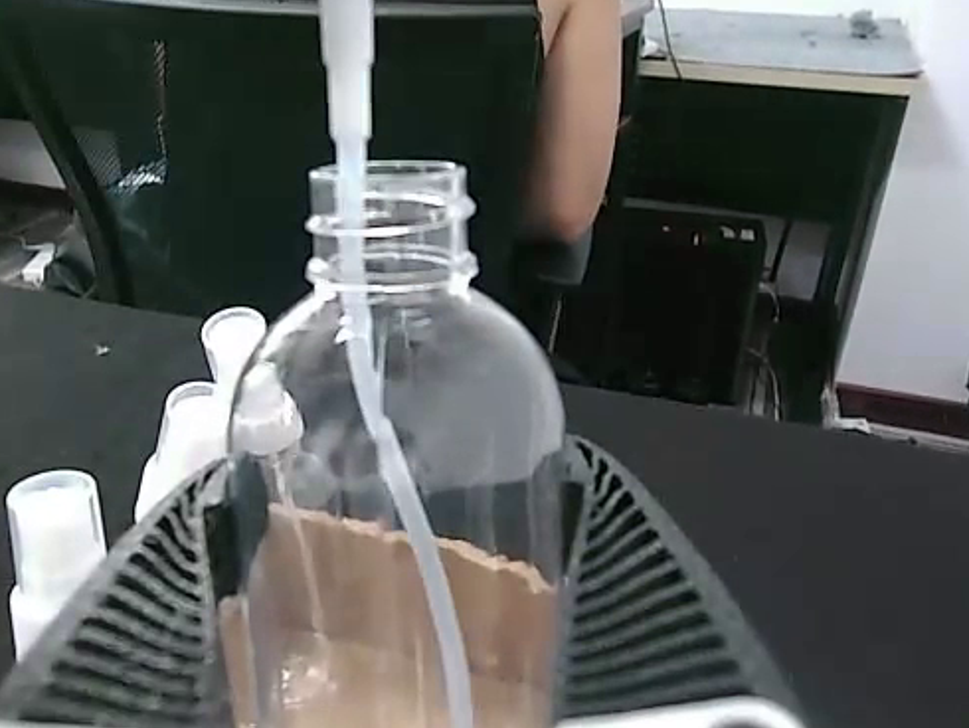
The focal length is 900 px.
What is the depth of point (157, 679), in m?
0.088
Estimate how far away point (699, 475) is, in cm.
40.7
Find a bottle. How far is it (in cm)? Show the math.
Pixel: (351, 715)
Edge pixels: (236, 480), (558, 480)
Span in the image = 558 - 236 = 322 px
Physical span ~ 4.1 cm
Distance = focal length * physical span / span in the image = 900 * 4.1 / 322 = 11.5 cm
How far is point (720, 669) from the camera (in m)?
0.087
